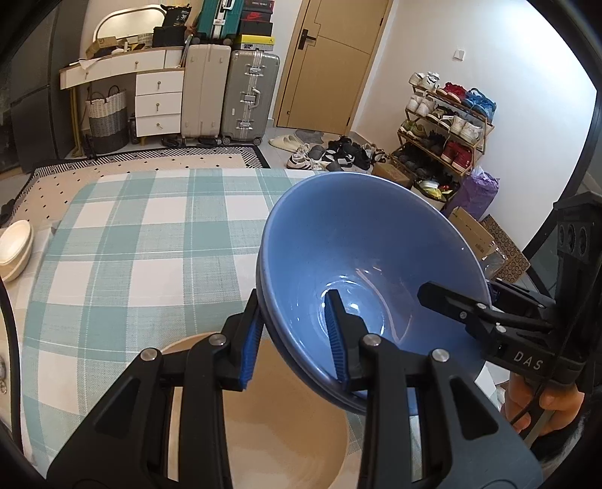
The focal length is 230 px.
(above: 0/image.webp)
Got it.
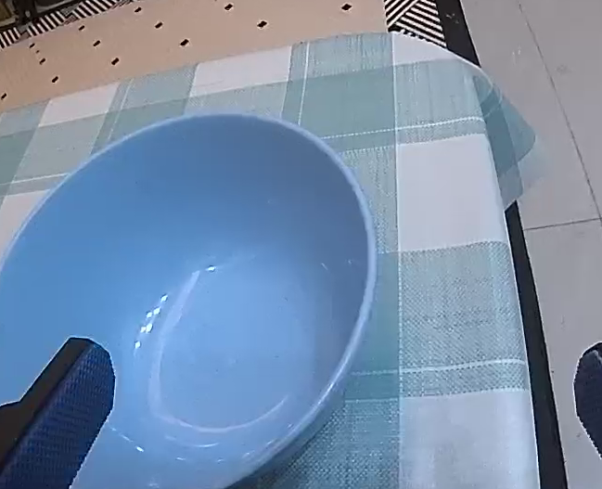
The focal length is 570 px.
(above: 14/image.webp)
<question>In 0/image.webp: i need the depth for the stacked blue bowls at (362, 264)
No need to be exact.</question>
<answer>Roughly 0.2 m</answer>
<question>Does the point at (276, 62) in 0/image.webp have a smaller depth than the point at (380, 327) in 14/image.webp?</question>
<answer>No</answer>
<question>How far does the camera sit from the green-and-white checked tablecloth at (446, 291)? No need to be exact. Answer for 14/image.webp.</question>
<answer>Roughly 0.3 m</answer>
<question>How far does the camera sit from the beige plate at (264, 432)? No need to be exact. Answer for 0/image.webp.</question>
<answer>Roughly 0.2 m</answer>
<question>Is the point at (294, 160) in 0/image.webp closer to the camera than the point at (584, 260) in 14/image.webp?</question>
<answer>No</answer>
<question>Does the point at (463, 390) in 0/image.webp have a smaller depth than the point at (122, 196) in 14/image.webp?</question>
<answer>Yes</answer>
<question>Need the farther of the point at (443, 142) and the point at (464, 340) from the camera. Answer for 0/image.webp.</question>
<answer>The point at (443, 142)</answer>
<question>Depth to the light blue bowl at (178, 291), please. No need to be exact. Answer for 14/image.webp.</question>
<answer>Roughly 0.3 m</answer>
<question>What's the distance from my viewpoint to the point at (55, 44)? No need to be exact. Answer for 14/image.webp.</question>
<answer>Roughly 1.8 m</answer>
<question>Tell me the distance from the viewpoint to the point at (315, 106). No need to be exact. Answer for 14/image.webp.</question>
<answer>Roughly 0.4 m</answer>
